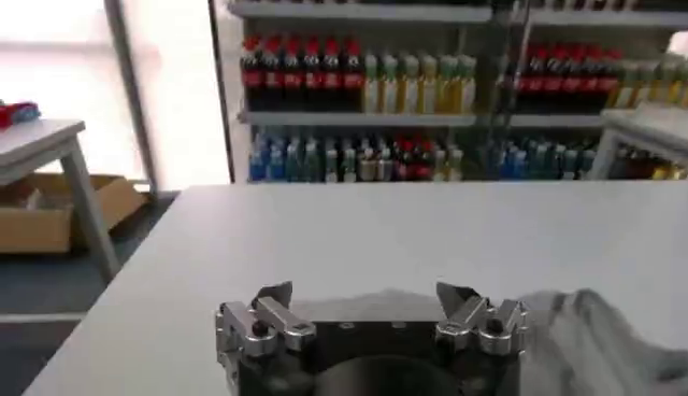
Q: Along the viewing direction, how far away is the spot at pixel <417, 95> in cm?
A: 130
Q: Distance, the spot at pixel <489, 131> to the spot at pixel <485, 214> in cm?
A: 84
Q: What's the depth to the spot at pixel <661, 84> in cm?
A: 133
